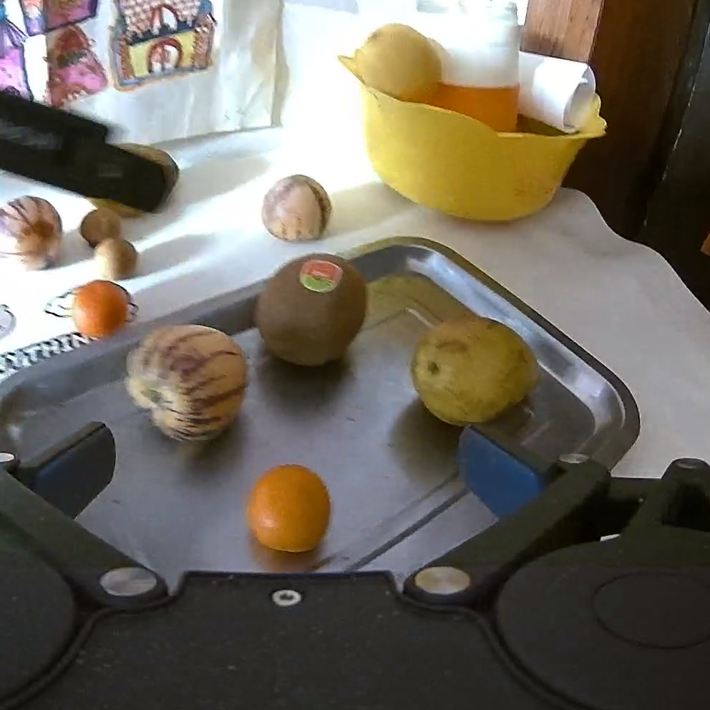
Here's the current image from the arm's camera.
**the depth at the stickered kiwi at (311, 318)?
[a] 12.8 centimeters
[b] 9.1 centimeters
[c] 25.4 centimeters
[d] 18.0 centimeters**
[c] 25.4 centimeters

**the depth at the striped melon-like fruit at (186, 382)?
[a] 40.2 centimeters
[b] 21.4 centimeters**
[b] 21.4 centimeters

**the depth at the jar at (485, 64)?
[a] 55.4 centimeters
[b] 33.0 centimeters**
[b] 33.0 centimeters

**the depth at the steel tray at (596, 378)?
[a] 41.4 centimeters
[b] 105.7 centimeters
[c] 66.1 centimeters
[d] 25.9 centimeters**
[d] 25.9 centimeters

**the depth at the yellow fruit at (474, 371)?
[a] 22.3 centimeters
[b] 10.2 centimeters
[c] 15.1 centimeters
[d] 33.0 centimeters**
[a] 22.3 centimeters

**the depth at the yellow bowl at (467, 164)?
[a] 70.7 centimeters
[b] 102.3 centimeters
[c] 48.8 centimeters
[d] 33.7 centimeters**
[d] 33.7 centimeters

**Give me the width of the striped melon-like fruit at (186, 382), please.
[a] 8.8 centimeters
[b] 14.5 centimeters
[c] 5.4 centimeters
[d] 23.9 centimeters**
[c] 5.4 centimeters

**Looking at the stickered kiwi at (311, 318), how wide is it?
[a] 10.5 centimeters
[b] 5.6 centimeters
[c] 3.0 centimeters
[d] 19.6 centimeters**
[b] 5.6 centimeters

